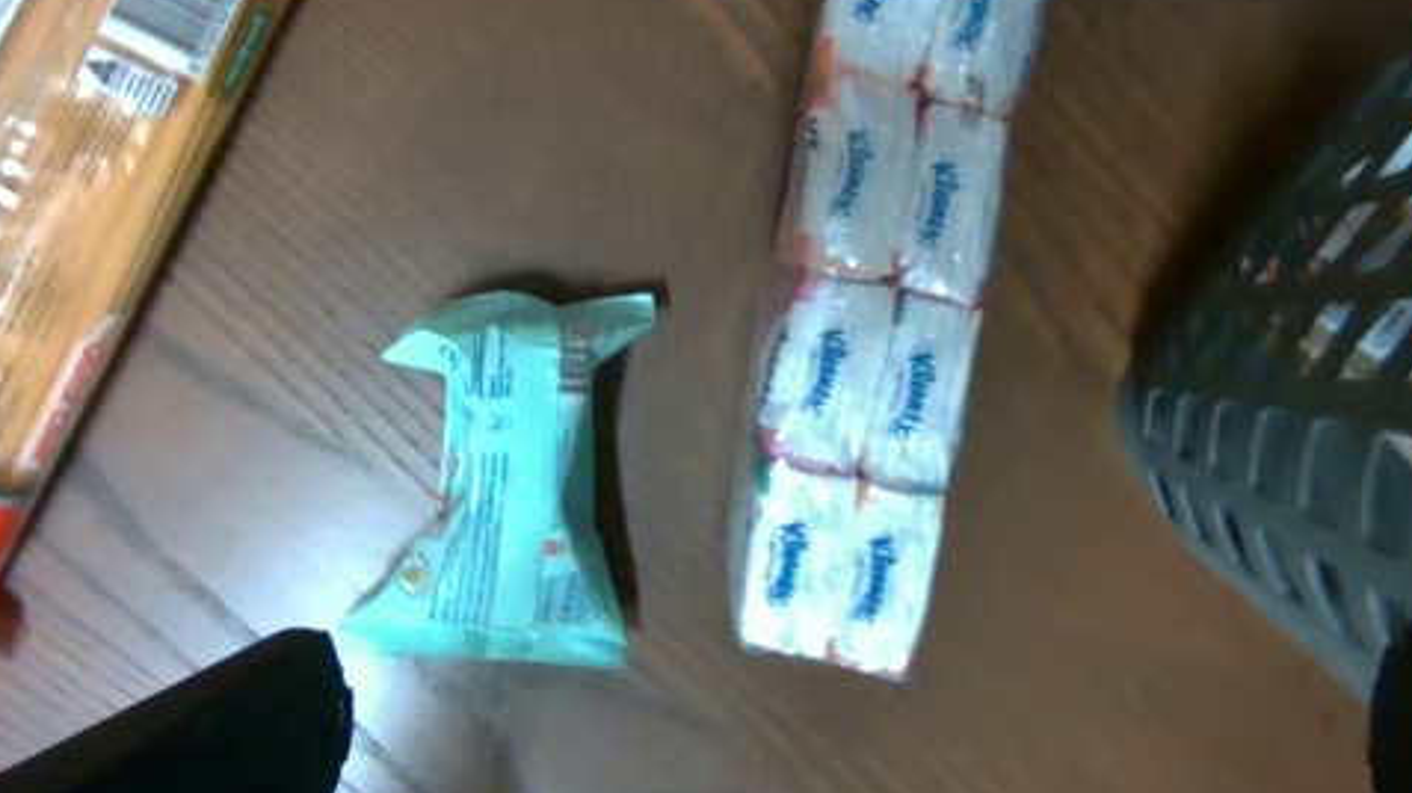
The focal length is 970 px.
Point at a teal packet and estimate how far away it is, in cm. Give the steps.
Pixel: (492, 593)
Edges: (483, 658), (512, 295)
Apparent size = √((512 - 483)² + (658 - 295)²) = 364 px
Actual size ≈ 11.3 cm
Distance = focal length × actual size / apparent size = 970 × 11.3 / 364 = 30.1 cm
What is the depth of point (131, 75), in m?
0.266
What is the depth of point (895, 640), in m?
0.267
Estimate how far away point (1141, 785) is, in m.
0.366
